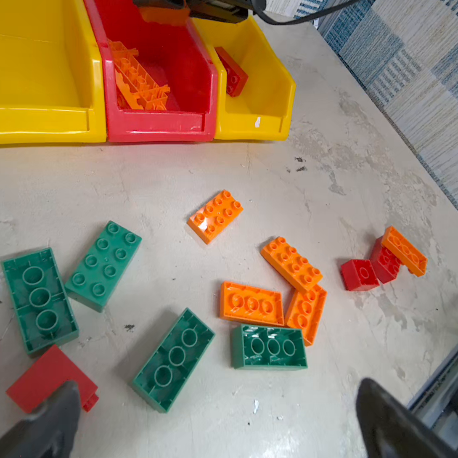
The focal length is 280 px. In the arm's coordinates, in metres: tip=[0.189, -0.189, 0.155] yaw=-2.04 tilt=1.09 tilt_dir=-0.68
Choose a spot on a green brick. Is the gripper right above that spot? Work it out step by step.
Green brick: at (164, 374)
Where the gripper would land: (139, 412)
Gap right in the image ≈ 0.012 m
Gap up in the image ≈ 0.022 m
Image right, in the arm's axes = (cos(yaw), sin(yaw)) = (cos(-2.04), sin(-2.04)) = (-0.452, -0.892)
Image up, in the arm's axes = (-sin(yaw), cos(yaw)) = (0.892, -0.452)
Move = gap right · image right + gap up · image up = 0.012 · (-0.452, -0.892) + 0.022 · (0.892, -0.452) = (0.014, -0.021) m
Goal = tip + move = (0.189, -0.189) + (0.014, -0.021) = (0.203, -0.210) m
Distance to move = √(0.014² + (-0.021)²) = 0.025 m
Lined up (within 0.02 m)? 0.025 ≥ 0.02, so no
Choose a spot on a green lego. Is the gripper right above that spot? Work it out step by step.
Green lego: at (91, 283)
Where the gripper would land: (139, 412)
Gap right in the image ≈ -0.051 m
Gap up in the image ≈ 0.078 m
Image right, in the arm's axes = (cos(yaw), sin(yaw)) = (cos(-2.04), sin(-2.04)) = (-0.452, -0.892)
Image up, in the arm's axes = (-sin(yaw), cos(yaw)) = (0.892, -0.452)
Move = gap right · image right + gap up · image up = -0.051 · (-0.452, -0.892) + 0.078 · (0.892, -0.452) = (0.093, 0.010) m
Goal = tip + move = (0.189, -0.189) + (0.093, 0.010) = (0.282, -0.179) m
Distance to move = √(0.093² + 0.010²) = 0.094 m
Lined up (within 0.02 m)? 0.094 ≥ 0.02, so no
